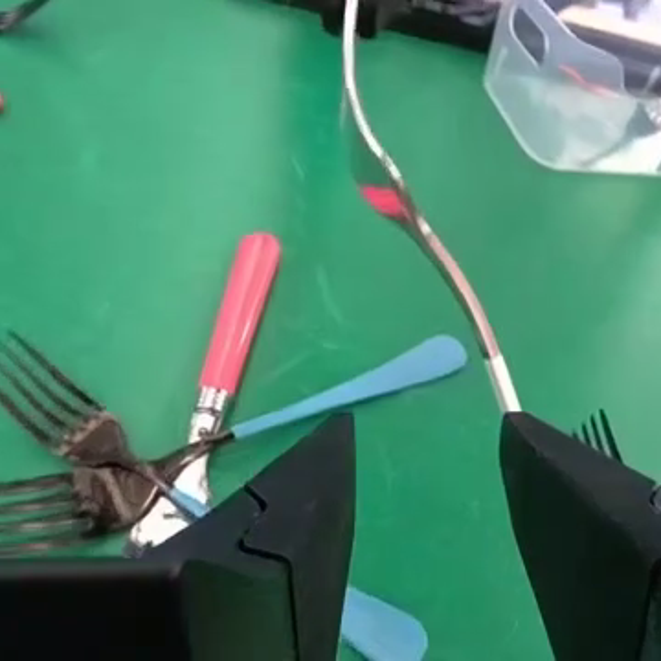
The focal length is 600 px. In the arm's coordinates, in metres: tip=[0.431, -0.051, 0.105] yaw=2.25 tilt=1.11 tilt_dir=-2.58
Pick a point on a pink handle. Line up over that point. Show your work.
Pink handle: pixel (257, 254)
Going straight down, the gripper lands at: (336, 622)
Gap right in the image ≈ -0.046 m
Gap up in the image ≈ 0.152 m
Image right, in the arm's axes = (cos(yaw), sin(yaw)) = (cos(2.25), sin(2.25)) = (-0.628, 0.778)
Image up, in the arm's axes = (-sin(yaw), cos(yaw)) = (-0.778, -0.628)
Move = gap right × image right + gap up × image up = -0.046 × (-0.628, 0.778) + 0.152 × (-0.778, -0.628) = (-0.089, -0.131) m
New position = tip + move = (0.431, -0.051) + (-0.089, -0.131) = (0.342, -0.182) m
Length of the move = √((-0.089)² + (-0.131)²) = 0.158 m
Lined up before the move (within 0.02 m)? 0.158 ≥ 0.02, so no
